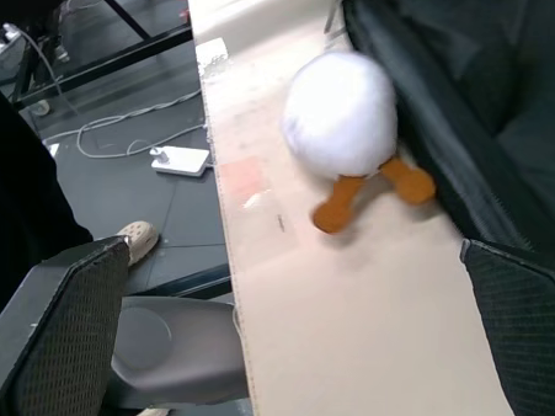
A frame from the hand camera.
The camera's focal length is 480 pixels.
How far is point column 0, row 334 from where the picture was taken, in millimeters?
63 millimeters.
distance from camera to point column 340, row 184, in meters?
0.250 meters.
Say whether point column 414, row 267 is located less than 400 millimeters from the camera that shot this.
Yes.
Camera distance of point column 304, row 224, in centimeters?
24.8 centimeters.
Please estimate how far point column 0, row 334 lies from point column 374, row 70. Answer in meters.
0.217 meters.
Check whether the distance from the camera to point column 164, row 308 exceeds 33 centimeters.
Yes.
